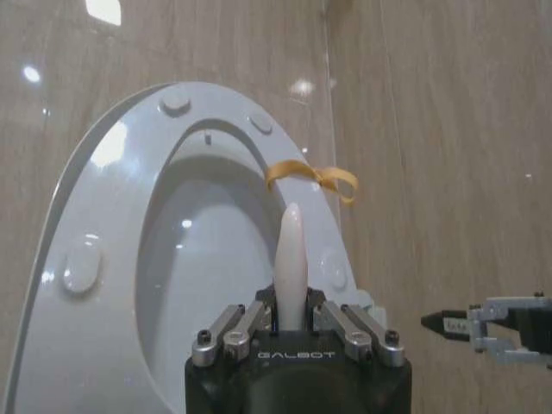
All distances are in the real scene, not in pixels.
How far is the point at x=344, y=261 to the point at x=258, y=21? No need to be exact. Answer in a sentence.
Between the point at x=344, y=261 and the point at x=258, y=21, the distance is 77 centimetres.
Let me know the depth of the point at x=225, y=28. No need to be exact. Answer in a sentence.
In camera coordinates, the point at x=225, y=28 has a depth of 87 centimetres.
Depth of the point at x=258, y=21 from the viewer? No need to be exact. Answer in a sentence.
Seen from the camera, the point at x=258, y=21 lies at a depth of 94 centimetres.
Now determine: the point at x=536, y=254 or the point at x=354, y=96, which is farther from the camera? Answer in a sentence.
As for the point at x=536, y=254 and the point at x=354, y=96, the farther away is the point at x=354, y=96.
